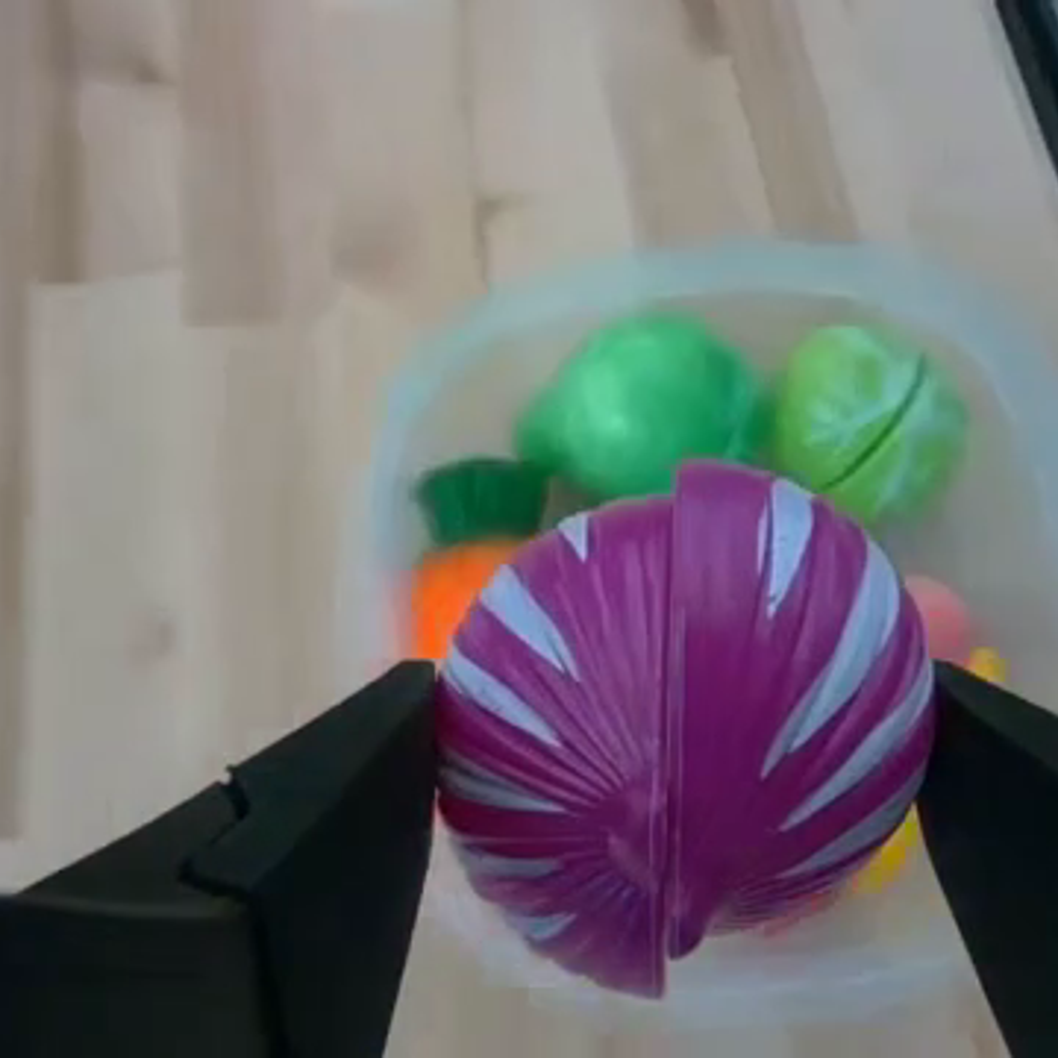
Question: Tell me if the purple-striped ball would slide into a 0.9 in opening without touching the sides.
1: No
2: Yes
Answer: 1

